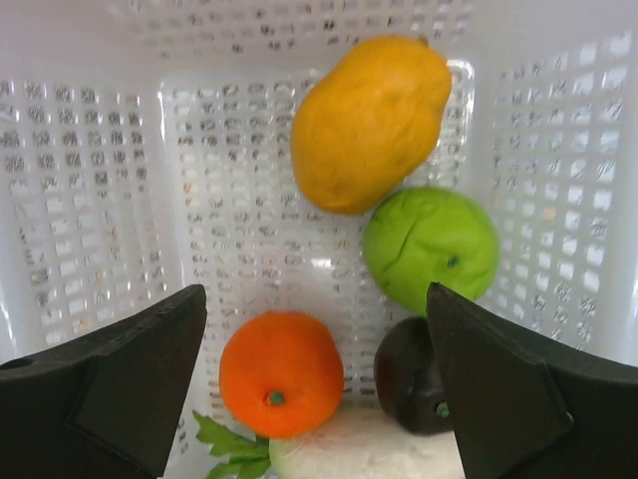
The way the yellow mango must go, vertically in the frame, to land at the green apple is down.
With the camera unmoved, the horizontal direction the green apple must move in to be centred is left.
